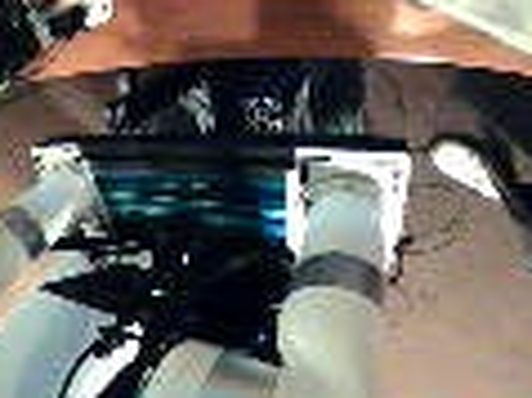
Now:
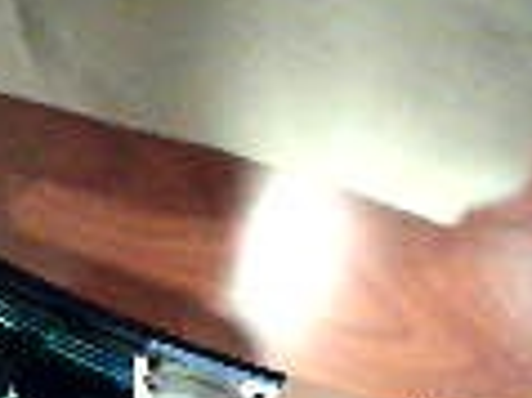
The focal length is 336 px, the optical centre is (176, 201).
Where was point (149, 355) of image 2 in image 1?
[299, 166]
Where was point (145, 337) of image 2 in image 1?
[293, 147]
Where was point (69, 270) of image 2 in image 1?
[245, 33]
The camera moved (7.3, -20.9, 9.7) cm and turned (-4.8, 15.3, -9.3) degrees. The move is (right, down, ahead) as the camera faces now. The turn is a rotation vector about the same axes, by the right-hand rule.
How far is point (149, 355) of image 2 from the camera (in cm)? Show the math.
Match in image 1: (299, 166)
Lens distortion: too large to triangulate
Estimated depth: about 30.7 cm
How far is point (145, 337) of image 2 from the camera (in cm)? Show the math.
Match in image 1: (293, 147)
Lens distortion: too large to triangulate
Estimated depth: about 30.1 cm
